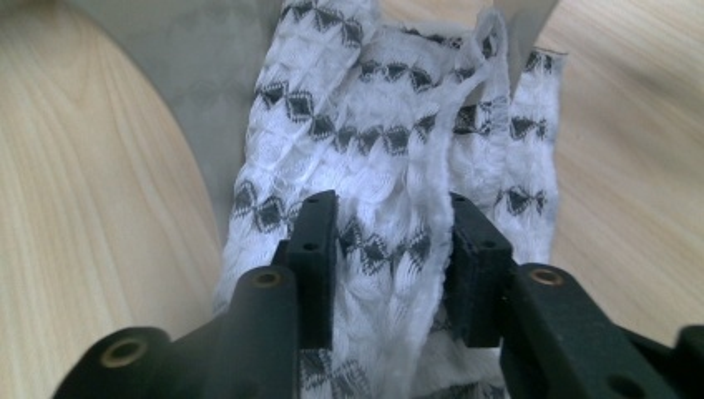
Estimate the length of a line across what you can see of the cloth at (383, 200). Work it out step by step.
Real size ≈ 9.4 cm
Edges: (237, 176), (552, 228)
Apparent size = √((552 − 237)² + (228 − 176)²) = 319 px
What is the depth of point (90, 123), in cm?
16.0
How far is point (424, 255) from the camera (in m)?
0.089
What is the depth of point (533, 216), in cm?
10.1
